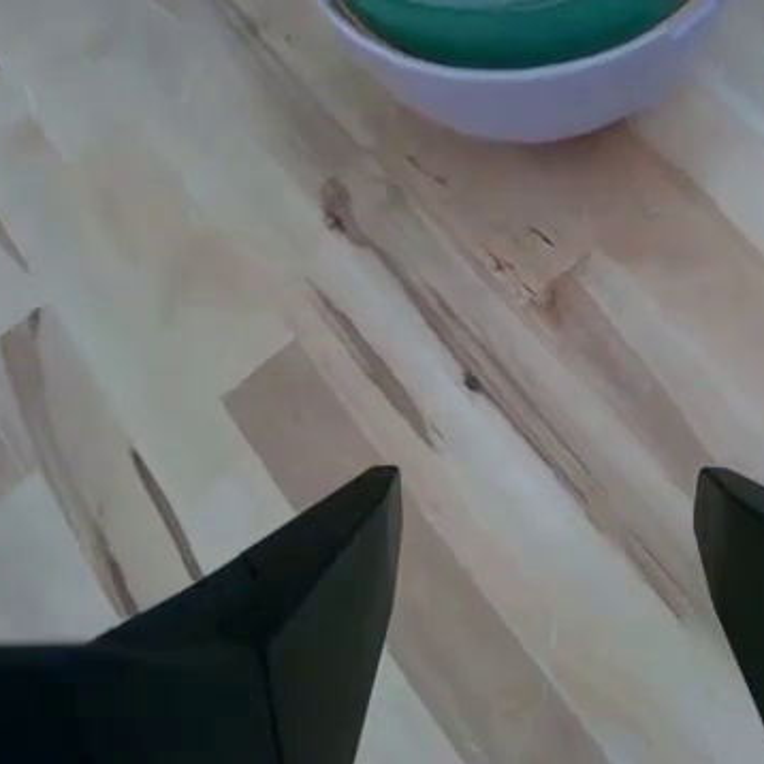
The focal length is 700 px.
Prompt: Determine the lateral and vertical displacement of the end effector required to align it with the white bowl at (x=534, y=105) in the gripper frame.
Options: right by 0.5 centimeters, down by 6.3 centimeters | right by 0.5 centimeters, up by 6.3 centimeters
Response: right by 0.5 centimeters, up by 6.3 centimeters

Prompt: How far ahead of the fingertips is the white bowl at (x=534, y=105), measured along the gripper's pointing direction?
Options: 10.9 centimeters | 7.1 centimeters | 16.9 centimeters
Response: 16.9 centimeters

